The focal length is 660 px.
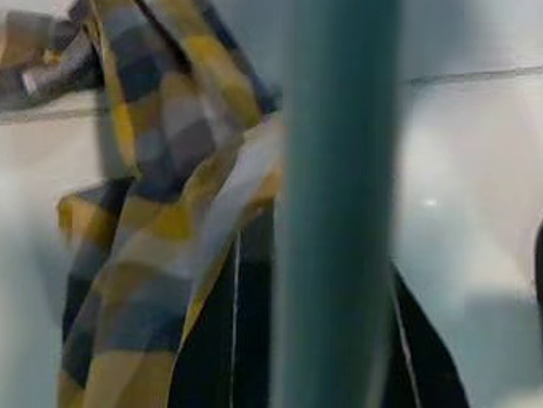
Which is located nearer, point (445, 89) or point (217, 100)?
point (217, 100)

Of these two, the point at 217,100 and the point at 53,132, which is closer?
the point at 217,100

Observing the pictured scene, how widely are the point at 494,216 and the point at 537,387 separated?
0.184 m

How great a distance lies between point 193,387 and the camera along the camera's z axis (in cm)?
7.6

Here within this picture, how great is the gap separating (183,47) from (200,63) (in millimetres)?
28

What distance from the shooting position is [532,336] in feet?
2.247

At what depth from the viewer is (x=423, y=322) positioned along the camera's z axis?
3.38 inches

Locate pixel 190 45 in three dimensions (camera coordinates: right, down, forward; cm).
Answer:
(-6.1, -12.0, 48.6)

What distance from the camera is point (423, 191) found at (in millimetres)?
669

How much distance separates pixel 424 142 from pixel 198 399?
2.026 feet

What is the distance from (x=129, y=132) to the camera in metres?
0.506

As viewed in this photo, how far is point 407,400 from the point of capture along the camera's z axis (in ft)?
0.247

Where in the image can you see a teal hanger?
(331,151)

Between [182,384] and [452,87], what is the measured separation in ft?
2.065

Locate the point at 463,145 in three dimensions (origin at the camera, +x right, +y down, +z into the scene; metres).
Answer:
(0.196, -0.060, 0.665)

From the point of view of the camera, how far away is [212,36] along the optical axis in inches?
20.09

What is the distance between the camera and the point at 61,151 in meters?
0.669
